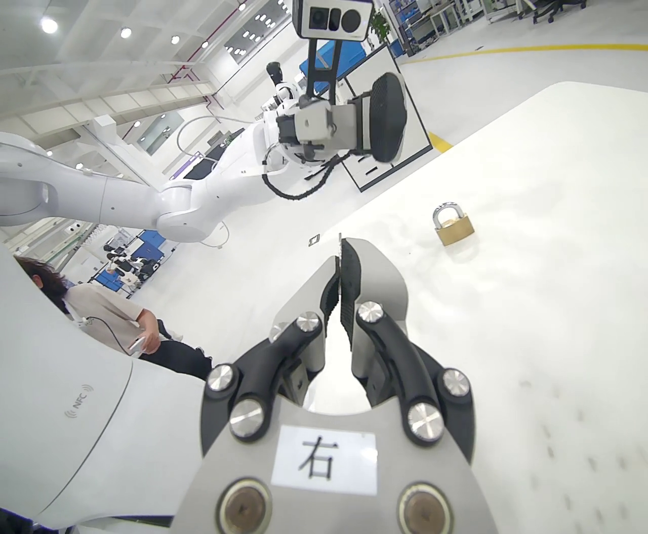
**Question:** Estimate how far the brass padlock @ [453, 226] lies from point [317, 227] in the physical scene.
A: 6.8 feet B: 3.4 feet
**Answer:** A

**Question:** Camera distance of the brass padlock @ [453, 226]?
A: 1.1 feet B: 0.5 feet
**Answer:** A

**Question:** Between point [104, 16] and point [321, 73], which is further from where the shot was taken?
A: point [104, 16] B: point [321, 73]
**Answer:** A

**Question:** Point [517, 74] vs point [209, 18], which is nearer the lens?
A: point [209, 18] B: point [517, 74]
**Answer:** B

